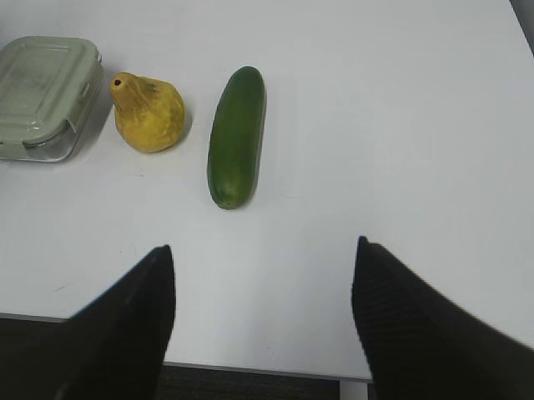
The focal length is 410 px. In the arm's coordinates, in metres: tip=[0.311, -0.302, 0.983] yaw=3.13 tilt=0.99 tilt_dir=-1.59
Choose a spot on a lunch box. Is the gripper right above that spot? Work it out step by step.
Lunch box: at (42, 95)
Going straight down, the gripper lands at: (257, 376)
Offset right in the image ≈ -0.199 m
Offset up in the image ≈ 0.236 m
Image right, in the arm's axes = (cos(yaw), sin(yaw)) = (cos(3.13), sin(3.13)) = (-1.000, 0.012)
Image up, in the arm's axes = (-sin(yaw), cos(yaw)) = (-0.012, -1.000)
Move = offset right · image right + offset up · image up = -0.199 · (-1.000, 0.012) + 0.236 · (-0.012, -1.000) = (0.196, -0.238) m
New position = tip + move = (0.311, -0.302) + (0.196, -0.238) = (0.507, -0.540) m
Distance to move = √(0.196² + (-0.238)²) = 0.308 m
Lined up (within 0.02 m)? 0.308 ≥ 0.02, so no
